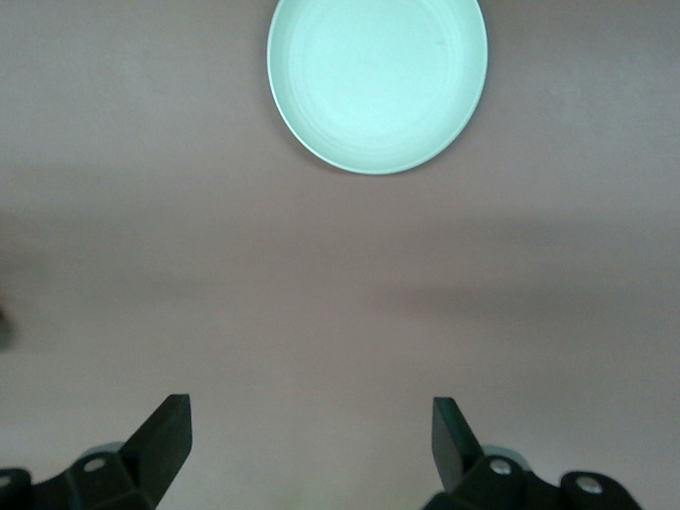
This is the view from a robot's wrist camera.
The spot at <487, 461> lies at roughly 10.7 centimetres from the camera.
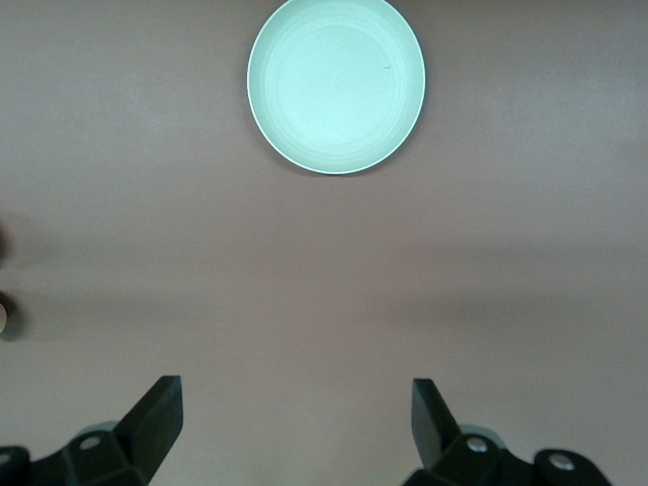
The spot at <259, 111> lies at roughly 51.2 centimetres from the camera.
